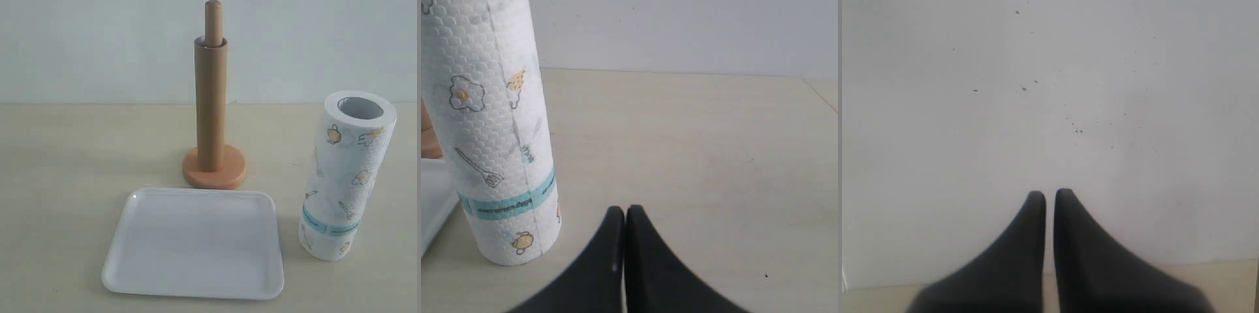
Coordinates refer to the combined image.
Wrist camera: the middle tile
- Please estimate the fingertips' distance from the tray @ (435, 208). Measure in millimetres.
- ~310 millimetres
